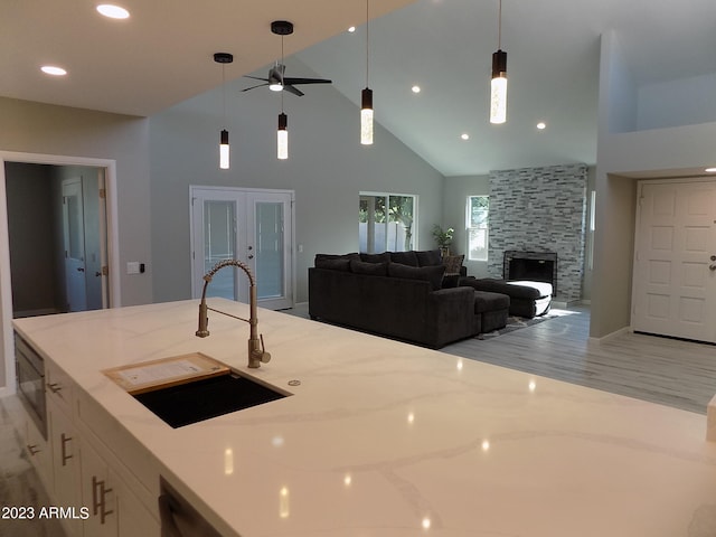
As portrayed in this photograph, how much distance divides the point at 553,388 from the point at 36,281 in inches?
317

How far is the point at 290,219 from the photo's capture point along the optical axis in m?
8.14

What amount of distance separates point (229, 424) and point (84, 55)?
267cm

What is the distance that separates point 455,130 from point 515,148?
1.13 metres

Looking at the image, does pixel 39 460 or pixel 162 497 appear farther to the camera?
pixel 39 460

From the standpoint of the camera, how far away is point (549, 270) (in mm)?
9234

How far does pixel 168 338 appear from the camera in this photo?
2.45 m

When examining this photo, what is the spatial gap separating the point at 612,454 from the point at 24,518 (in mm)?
2838

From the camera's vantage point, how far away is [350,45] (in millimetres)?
7641

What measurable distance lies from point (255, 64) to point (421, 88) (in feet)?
17.7

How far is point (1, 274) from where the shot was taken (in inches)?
163

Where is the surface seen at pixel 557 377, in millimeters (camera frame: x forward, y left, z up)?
(4707, -1923, -1050)

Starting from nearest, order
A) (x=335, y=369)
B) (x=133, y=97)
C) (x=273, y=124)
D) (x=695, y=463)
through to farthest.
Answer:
(x=695, y=463)
(x=335, y=369)
(x=133, y=97)
(x=273, y=124)

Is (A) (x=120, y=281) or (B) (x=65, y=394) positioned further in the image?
(A) (x=120, y=281)

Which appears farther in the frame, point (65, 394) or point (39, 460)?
point (39, 460)

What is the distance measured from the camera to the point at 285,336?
2.48 meters

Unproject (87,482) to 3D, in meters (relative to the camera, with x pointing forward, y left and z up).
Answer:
(1.85, 1.02, -0.81)

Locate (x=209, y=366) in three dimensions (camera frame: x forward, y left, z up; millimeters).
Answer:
(2018, 612, -404)

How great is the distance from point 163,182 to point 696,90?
23.1 ft

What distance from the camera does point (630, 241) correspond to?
21.6ft

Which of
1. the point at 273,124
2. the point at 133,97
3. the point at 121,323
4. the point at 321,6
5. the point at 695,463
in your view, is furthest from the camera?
the point at 273,124

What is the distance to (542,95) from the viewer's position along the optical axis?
7242mm

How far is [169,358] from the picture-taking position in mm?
2113
